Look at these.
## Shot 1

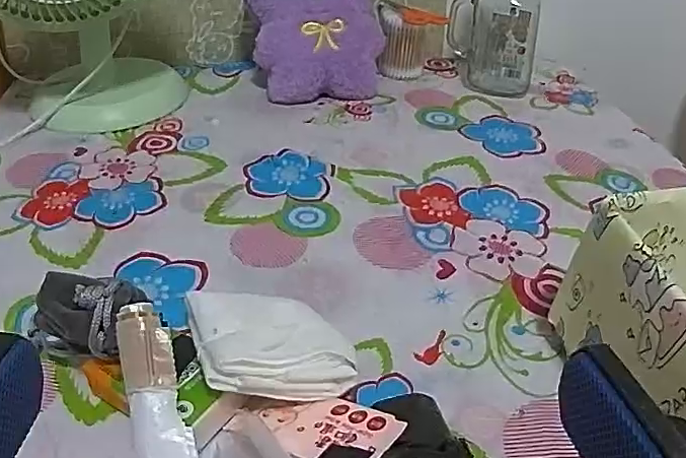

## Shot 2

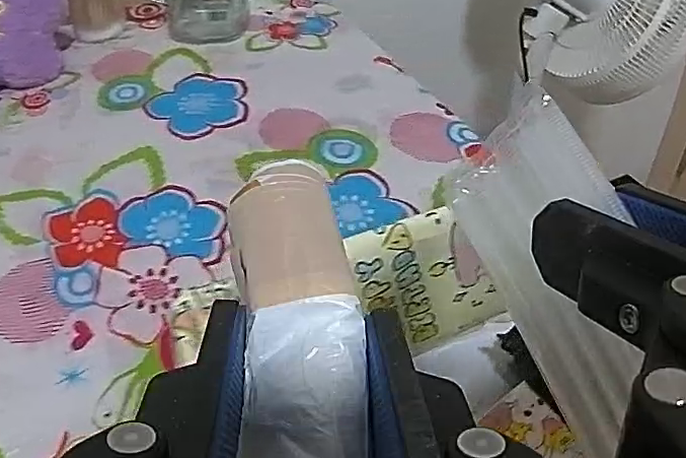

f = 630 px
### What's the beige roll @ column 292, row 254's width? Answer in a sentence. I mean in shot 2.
It's about 23 millimetres across.

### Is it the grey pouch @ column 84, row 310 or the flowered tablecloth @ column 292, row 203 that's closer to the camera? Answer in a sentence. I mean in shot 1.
The closer one is the grey pouch.

